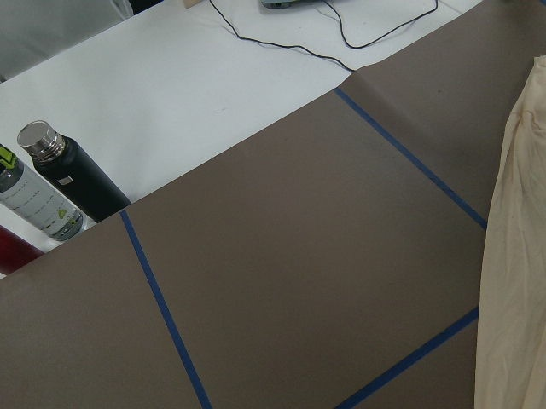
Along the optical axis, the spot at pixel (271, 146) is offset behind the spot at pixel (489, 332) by 196 millimetres.
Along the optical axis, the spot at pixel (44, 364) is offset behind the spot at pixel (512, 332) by 79 millimetres.
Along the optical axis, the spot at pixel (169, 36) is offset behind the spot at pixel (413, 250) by 512 millimetres.
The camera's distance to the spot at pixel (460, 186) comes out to 537 millimetres.
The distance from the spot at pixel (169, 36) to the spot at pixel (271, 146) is 577 millimetres.
